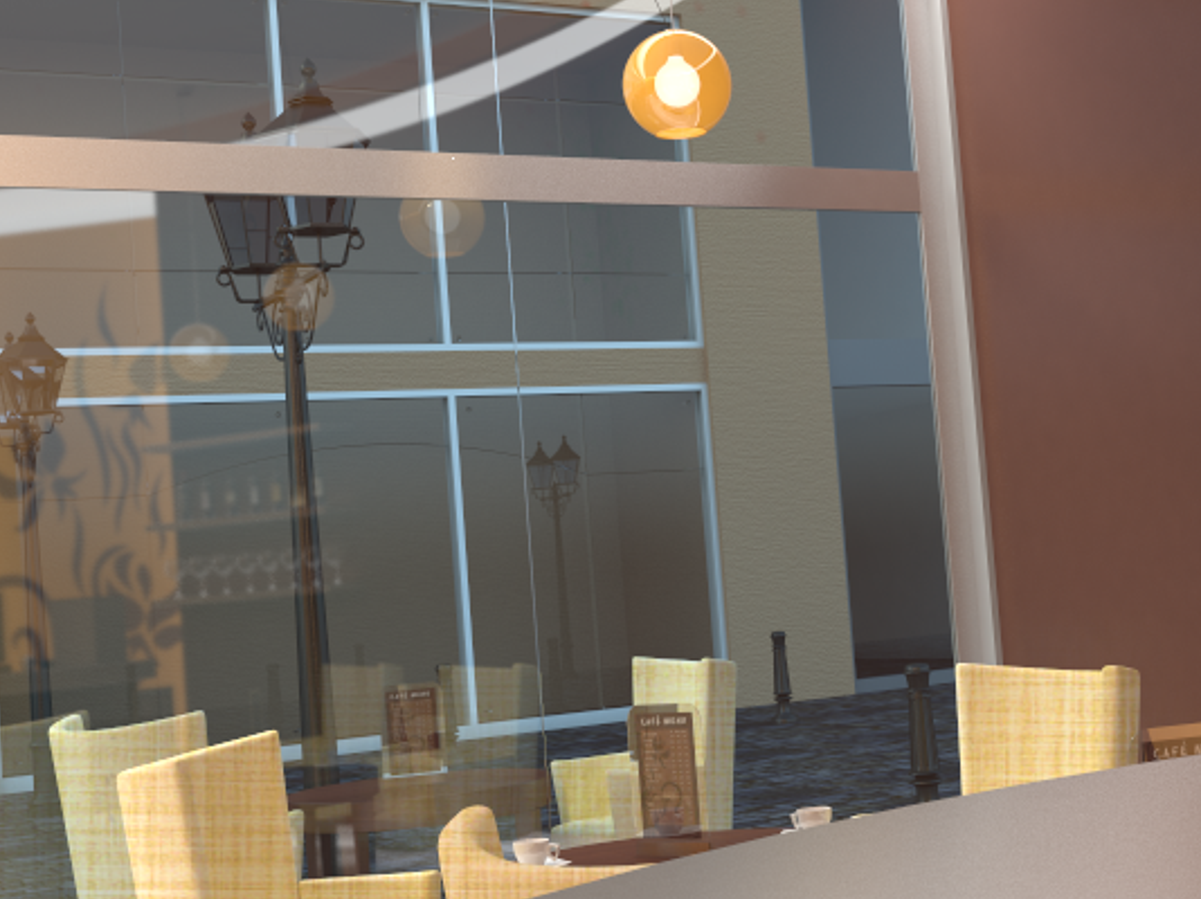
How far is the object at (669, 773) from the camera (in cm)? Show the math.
Edges: (659, 706), (670, 841)
Actual span ≈ 30.1 cm
Span in pixels = √((670 - 659)² + (841 - 706)²) = 135 px
Focal length ≈ 1990 px
Depth = focal length · actual span / span in pixels = 1990 · 30.1 / 135 = 443.7 cm
